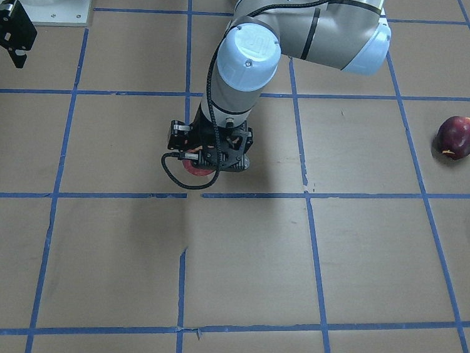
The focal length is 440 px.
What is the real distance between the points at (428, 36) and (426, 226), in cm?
50.2
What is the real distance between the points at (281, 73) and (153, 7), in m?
0.366
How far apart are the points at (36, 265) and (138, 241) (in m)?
0.181
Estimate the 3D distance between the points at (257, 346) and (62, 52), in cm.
74.3
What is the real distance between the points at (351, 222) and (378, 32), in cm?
39.6
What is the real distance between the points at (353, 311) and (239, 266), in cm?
21.2
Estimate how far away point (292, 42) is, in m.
0.607
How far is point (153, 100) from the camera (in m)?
0.956
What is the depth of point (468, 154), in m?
0.917
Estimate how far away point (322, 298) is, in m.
0.769
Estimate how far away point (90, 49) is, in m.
1.022
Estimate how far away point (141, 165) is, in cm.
87.5
